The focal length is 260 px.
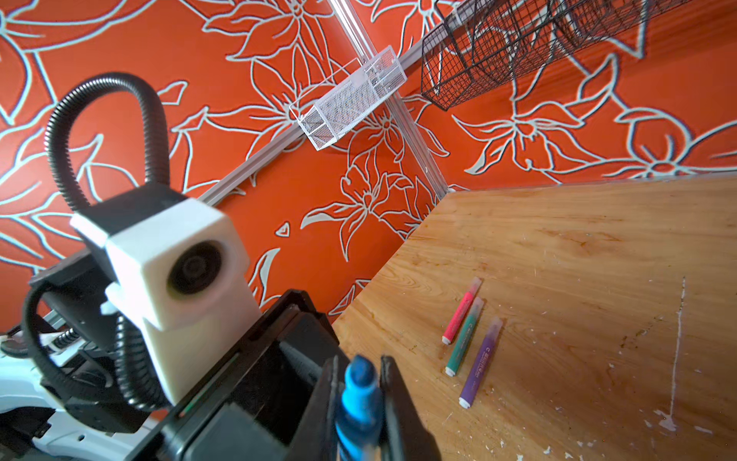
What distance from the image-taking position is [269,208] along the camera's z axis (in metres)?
0.656

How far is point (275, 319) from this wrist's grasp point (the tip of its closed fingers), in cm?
7.4

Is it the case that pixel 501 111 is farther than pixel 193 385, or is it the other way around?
pixel 501 111

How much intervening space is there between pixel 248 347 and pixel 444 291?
0.473 metres

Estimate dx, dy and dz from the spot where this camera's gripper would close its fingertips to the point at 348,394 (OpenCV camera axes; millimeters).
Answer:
(-2, -5, -21)

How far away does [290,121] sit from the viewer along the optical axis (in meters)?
0.669

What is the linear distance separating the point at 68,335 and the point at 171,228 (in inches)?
6.80

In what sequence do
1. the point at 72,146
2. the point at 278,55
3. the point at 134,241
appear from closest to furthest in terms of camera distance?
the point at 134,241 < the point at 72,146 < the point at 278,55

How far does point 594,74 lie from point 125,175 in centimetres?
89.4

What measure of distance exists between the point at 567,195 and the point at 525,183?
136mm

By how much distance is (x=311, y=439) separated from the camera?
0.060m

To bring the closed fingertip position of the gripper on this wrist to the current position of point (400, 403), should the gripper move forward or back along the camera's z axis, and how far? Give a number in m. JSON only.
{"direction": "back", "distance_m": 0.023}

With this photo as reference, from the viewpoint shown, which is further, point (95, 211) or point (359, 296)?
point (359, 296)

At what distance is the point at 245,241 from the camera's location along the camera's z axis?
63.5 cm

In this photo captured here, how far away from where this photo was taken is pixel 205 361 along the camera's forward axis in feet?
0.394

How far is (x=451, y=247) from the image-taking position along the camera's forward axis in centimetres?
62.8

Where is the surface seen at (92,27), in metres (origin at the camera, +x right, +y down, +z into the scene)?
(-0.515, -0.354, 0.495)

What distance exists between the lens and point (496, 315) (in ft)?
1.391

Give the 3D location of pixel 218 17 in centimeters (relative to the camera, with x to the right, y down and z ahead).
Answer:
(-32.3, -44.0, 58.7)

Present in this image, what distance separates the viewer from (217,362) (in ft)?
0.418

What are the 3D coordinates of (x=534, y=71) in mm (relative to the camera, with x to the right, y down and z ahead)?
(336, -273, 496)

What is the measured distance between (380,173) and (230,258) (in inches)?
28.86

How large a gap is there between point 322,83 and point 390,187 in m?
0.341

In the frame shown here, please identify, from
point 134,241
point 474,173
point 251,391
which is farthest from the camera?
point 474,173

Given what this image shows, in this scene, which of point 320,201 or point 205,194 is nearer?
point 205,194

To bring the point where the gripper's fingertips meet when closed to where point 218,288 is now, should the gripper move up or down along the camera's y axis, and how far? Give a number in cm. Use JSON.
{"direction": "up", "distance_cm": 2.7}

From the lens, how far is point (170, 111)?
0.556 meters
